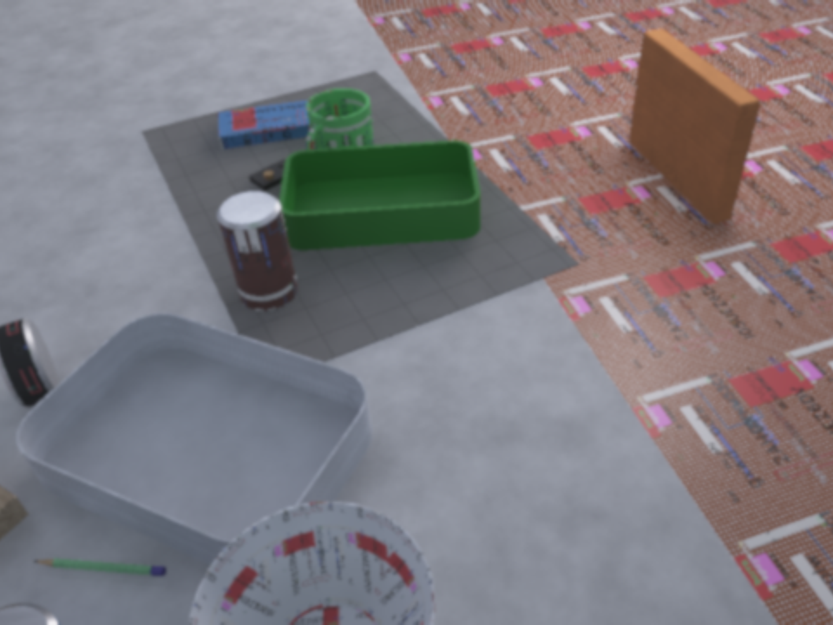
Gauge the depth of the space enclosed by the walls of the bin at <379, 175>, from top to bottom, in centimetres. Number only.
4.7

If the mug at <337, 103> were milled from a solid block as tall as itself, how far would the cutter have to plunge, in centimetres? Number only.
7.7

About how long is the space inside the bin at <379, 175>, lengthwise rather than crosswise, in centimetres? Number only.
23.2

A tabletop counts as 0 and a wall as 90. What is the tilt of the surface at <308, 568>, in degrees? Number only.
61

